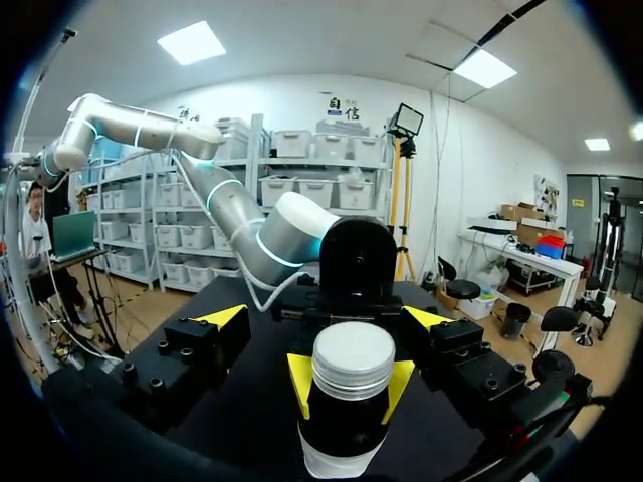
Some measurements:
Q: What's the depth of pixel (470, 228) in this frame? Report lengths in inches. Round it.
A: 80
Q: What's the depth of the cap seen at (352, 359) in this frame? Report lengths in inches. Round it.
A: 3
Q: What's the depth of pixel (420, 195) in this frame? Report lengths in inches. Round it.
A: 91
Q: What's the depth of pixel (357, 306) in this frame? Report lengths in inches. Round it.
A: 7
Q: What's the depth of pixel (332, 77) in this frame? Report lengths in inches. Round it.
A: 78
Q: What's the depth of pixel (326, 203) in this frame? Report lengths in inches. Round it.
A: 68
